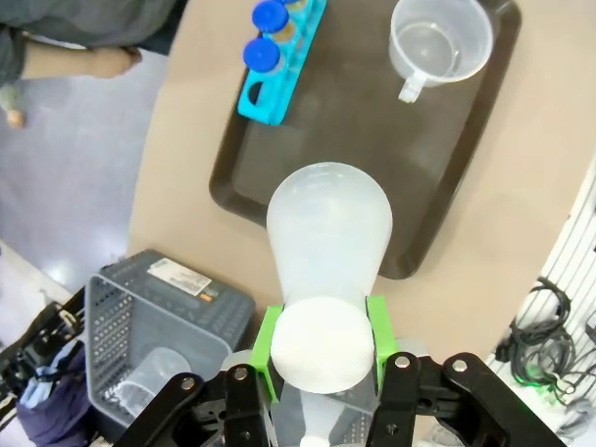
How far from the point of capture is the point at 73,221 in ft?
5.553

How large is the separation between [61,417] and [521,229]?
2019mm

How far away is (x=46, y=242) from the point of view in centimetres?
179.4

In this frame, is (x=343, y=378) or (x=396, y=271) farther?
(x=396, y=271)

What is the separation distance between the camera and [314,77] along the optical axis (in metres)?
0.409

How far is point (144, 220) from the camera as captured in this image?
521 millimetres

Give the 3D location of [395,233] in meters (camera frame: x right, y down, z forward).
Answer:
(0.125, 0.013, 0.446)

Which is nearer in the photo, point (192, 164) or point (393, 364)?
point (393, 364)

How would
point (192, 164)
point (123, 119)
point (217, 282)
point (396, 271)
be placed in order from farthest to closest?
point (123, 119) > point (217, 282) > point (192, 164) > point (396, 271)

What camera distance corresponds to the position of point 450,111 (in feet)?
1.273

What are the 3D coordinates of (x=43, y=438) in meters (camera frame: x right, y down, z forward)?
(-1.322, 1.120, 1.256)

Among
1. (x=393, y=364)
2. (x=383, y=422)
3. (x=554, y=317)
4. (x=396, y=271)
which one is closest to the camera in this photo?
(x=383, y=422)

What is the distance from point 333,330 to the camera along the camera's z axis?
0.387 ft

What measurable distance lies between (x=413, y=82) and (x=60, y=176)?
1935 mm

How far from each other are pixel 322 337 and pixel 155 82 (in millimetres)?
1559

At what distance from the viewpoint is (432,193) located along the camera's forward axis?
1.382 feet

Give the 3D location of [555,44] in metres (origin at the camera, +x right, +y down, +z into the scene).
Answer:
(0.336, -0.233, 0.333)

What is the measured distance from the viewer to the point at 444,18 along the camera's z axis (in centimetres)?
32.7

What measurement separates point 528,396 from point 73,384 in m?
1.922

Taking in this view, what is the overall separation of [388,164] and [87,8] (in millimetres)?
481

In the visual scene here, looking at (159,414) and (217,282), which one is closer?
(159,414)

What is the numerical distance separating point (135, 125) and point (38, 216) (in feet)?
3.162

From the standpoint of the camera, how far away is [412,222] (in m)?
0.437
